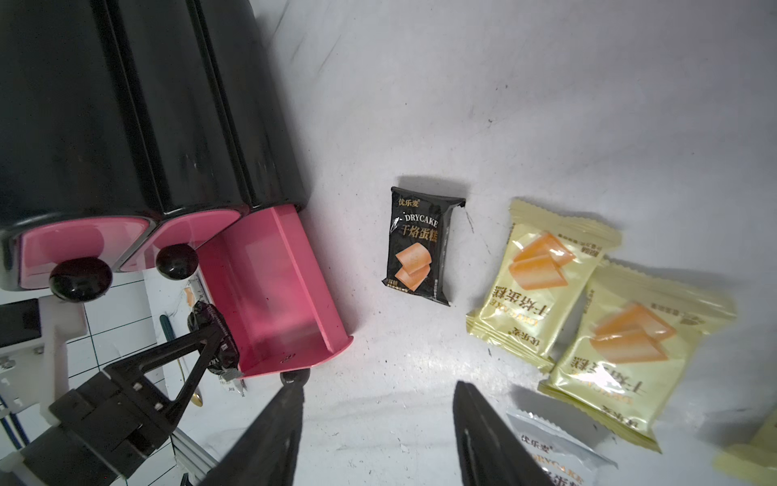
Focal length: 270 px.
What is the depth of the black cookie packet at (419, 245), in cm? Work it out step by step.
Actual span ≈ 6.6 cm
Edge pixels: (412, 293), (428, 194)
Span in pixels = √((428 − 412)² + (293 − 194)²) = 100 px
Depth = focal length × actual span / span in pixels = 270 × 6.6 / 100 = 17.8 cm
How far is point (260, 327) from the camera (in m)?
0.33
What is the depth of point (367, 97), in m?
0.21
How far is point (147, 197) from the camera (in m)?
0.16
